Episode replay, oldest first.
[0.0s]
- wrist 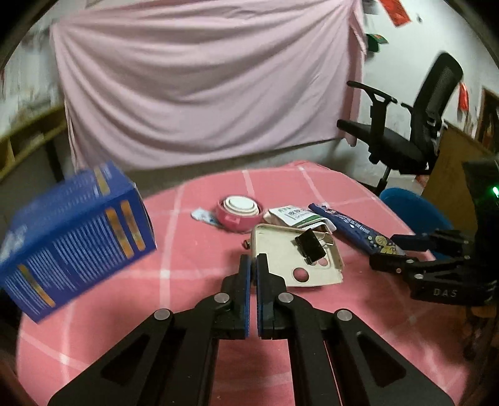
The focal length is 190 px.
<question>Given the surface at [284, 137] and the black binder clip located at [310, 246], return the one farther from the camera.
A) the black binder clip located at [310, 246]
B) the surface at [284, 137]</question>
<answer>B</answer>
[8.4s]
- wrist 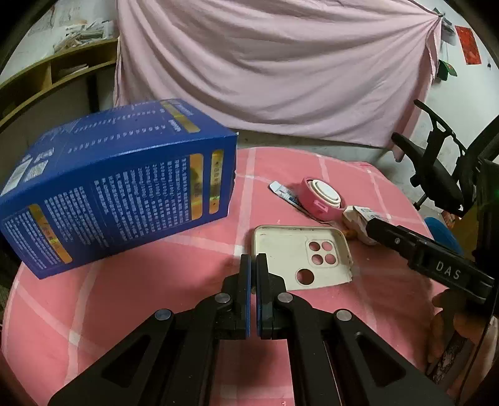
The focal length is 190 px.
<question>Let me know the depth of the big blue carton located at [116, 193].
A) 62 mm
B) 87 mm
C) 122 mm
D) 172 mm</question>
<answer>B</answer>
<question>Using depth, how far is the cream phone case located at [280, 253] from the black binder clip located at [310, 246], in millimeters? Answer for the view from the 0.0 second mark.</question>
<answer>25 mm</answer>
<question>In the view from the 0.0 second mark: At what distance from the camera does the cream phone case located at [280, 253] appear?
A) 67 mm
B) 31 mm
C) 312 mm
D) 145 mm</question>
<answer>D</answer>
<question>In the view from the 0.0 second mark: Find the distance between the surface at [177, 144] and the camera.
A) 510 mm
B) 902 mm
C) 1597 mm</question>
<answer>B</answer>
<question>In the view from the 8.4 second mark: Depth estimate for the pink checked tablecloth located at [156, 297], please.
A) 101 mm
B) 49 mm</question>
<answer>A</answer>
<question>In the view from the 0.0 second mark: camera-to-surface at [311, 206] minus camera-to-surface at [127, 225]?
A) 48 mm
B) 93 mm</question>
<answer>B</answer>
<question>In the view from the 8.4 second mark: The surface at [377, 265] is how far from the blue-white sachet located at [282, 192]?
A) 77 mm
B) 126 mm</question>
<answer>B</answer>
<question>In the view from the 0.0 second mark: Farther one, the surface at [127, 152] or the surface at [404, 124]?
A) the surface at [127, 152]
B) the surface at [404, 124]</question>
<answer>B</answer>
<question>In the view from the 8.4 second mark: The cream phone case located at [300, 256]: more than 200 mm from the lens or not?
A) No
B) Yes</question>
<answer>A</answer>
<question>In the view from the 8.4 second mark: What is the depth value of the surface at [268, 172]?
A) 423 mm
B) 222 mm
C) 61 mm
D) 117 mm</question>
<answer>B</answer>
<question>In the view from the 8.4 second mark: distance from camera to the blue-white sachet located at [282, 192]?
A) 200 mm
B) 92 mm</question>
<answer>A</answer>
